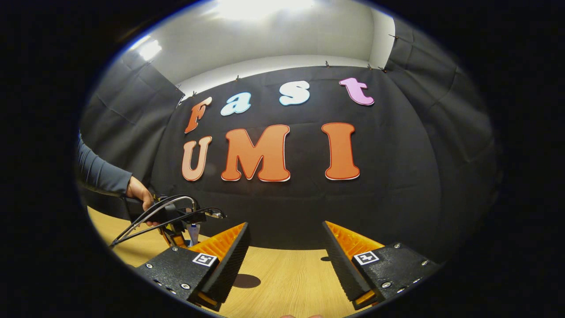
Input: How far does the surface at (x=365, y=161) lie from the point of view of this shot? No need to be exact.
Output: Maybe 55 centimeters.
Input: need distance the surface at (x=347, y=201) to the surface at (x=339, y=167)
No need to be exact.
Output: roughly 17 centimeters
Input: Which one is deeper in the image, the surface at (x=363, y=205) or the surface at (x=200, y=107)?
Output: The surface at (x=200, y=107) sits farther back.
